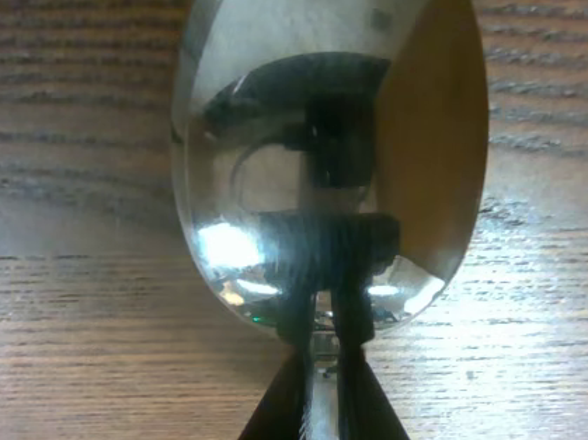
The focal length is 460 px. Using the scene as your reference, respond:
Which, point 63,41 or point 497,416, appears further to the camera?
point 497,416

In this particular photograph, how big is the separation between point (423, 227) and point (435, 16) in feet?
0.111

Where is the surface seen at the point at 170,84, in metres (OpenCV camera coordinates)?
(-0.019, -0.021, 0.070)

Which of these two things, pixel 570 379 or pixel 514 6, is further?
pixel 570 379

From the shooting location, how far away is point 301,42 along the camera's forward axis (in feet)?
0.215

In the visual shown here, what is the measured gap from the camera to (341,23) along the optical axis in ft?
0.211

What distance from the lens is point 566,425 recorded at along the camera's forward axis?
0.332 ft

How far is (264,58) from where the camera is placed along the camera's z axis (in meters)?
0.067

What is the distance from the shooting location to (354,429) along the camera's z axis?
0.064 meters

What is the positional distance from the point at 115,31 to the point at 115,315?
53 millimetres

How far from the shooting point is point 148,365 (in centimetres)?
9.8

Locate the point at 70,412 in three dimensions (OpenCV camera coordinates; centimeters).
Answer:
(-5.0, 4.4, 10.6)

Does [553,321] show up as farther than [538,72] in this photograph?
Yes

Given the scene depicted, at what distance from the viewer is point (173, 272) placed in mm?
86

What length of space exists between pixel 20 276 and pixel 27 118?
0.032 metres

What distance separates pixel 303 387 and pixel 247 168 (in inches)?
1.57

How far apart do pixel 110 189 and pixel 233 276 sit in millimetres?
26

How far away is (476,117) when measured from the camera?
69 millimetres

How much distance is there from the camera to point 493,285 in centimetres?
8.4

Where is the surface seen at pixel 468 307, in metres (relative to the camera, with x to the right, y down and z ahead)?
(0.034, 0.017, 0.087)

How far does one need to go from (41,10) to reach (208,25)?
2.4 cm
